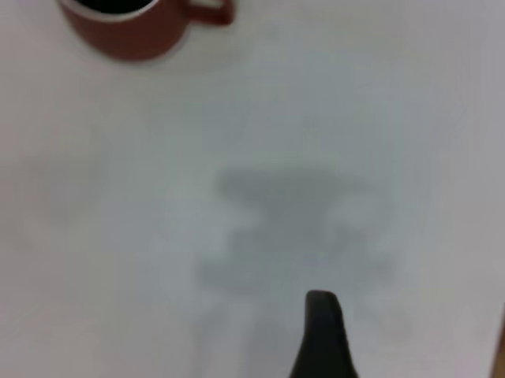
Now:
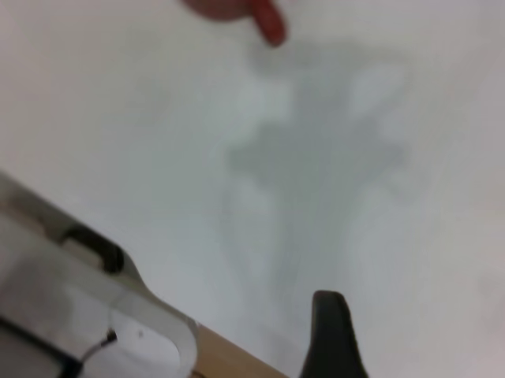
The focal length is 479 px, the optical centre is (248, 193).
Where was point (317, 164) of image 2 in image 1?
[120, 162]
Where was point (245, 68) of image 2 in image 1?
out of view
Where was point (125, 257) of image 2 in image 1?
out of view
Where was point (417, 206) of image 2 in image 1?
[250, 168]
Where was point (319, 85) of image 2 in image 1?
[84, 75]
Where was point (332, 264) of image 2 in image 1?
[187, 269]
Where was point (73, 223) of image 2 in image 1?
out of view
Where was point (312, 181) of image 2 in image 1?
[123, 182]
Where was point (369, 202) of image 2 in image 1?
[197, 183]
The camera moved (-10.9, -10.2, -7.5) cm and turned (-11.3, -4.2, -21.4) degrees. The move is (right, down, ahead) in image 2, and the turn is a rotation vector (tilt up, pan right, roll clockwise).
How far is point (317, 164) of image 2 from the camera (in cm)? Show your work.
In image 1: (120, 162)
Lens distortion: small
With the camera's turn undone = (120, 162) rotated by (11.3, 4.2, 21.4) degrees = (190, 28)
Parallax in y = 28 - 164 = -136 px
Pixels from centre = 28 - 193 = -165 px
Depth = (focal length * move down - pixels from centre * move ahead) / parallax = (479 * (-10.2) - (-165) * (-7.5)) / (-136) = (-4885.8 - 1237.5) / (-136) = -6123.3 / (-136) = 45.0 cm
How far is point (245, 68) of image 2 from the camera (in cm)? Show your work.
In image 1: out of view, so can't triangulate
Depth ≈ 42.6 cm
